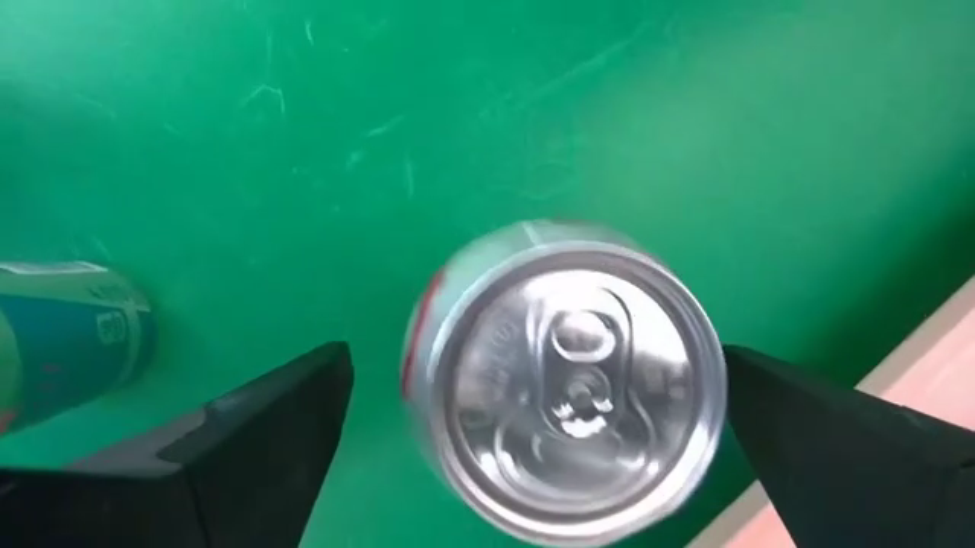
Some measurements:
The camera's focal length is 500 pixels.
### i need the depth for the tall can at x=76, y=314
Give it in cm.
15.4 centimeters

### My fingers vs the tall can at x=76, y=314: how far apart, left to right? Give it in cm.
14.1 centimeters left

